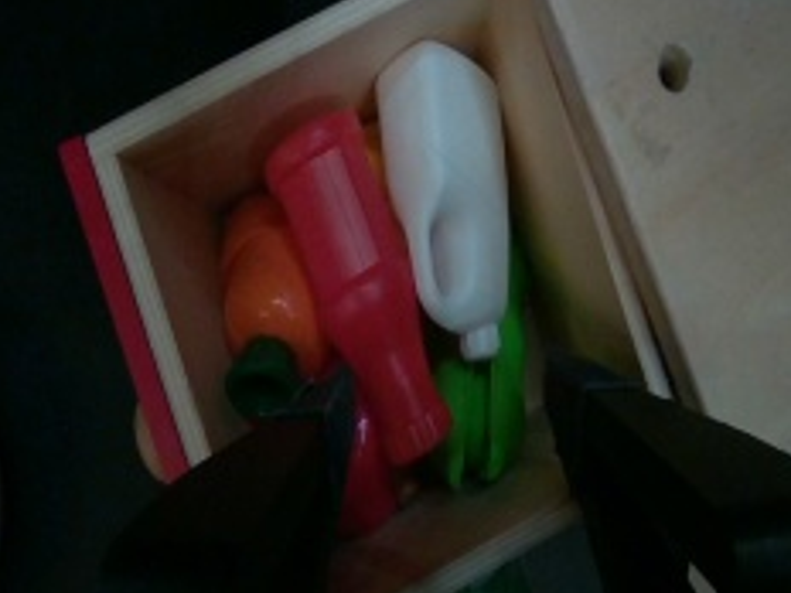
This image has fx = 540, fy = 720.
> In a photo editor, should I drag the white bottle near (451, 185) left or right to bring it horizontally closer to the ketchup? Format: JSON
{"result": "left"}
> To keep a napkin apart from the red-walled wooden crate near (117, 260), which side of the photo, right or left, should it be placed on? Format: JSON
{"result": "right"}
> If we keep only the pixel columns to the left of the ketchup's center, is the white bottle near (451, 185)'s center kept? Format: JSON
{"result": "no"}
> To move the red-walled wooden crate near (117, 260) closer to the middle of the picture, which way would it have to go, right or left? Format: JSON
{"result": "right"}
